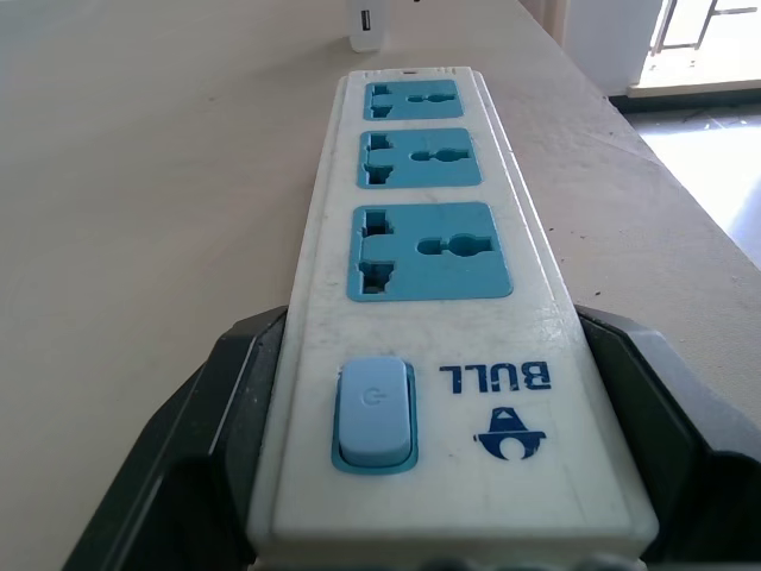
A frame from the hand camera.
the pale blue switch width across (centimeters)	1.1
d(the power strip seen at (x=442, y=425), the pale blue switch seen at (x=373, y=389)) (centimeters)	1.2
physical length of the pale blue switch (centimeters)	1.7
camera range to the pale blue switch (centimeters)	7.3
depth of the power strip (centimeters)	7.2
